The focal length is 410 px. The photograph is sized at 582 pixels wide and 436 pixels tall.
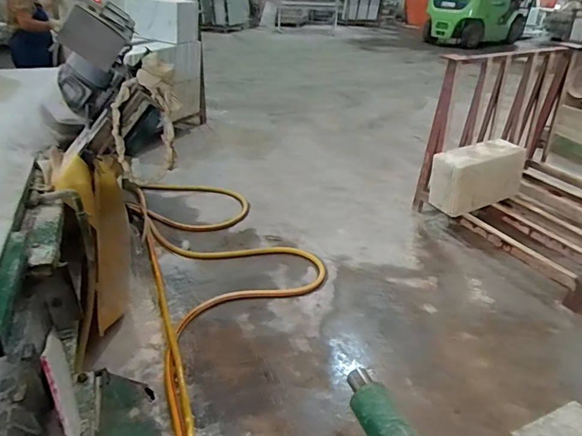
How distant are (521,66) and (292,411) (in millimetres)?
2325

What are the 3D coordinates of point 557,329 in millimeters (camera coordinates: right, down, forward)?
(1263, 531, 2007)

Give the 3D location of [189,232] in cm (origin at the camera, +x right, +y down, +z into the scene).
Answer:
(-57.0, 8.4, 232.0)

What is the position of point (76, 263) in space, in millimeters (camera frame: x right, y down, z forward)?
(-783, 167, 1507)

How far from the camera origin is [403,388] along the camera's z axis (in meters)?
1.672

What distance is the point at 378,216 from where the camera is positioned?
101.28 inches

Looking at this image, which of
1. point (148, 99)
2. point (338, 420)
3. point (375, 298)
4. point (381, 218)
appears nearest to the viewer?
point (148, 99)

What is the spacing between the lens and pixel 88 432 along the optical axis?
99.7cm

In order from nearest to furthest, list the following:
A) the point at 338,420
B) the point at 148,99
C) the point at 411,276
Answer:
the point at 148,99, the point at 338,420, the point at 411,276

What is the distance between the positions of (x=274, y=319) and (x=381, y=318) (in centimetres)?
49.0

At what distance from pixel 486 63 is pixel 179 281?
203.4cm

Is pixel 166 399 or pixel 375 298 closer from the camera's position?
pixel 166 399

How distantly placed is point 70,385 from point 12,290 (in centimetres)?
32.5

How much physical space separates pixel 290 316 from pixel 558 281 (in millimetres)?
1345

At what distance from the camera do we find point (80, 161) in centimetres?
132.2

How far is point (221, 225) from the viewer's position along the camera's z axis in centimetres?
239.1

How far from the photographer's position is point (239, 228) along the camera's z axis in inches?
93.93

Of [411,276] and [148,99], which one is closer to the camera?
[148,99]

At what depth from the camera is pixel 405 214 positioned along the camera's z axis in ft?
8.371

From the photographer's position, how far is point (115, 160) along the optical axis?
4.460 feet

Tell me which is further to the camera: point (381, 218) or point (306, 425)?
point (381, 218)

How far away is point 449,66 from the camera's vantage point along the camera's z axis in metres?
2.185

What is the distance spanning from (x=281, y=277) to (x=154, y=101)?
108.8cm
